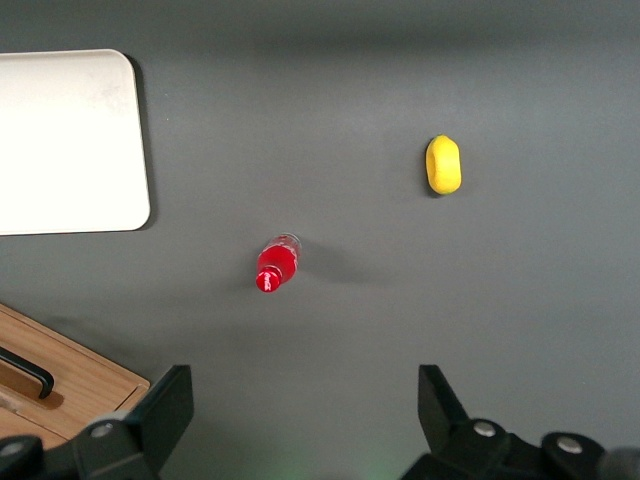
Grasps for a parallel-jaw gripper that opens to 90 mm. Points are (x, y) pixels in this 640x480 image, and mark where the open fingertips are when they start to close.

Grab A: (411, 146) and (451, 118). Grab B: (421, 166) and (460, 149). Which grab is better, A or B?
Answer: B

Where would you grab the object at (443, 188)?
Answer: [[420, 167], [461, 163]]

